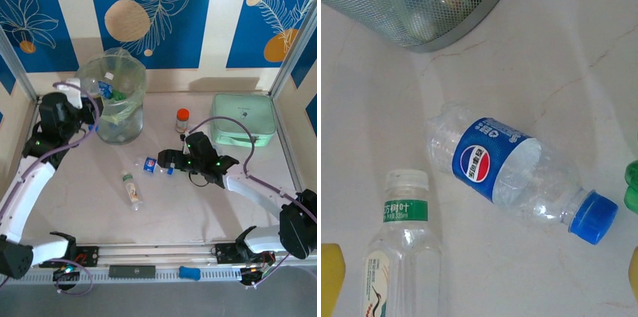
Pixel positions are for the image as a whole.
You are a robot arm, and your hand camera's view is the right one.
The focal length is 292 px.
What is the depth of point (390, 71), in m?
0.38
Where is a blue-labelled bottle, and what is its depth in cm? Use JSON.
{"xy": [506, 170], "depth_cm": 19.2}
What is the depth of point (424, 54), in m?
0.35
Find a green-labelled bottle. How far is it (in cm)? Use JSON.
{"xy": [403, 259], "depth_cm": 23.5}
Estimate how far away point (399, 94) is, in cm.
35.8
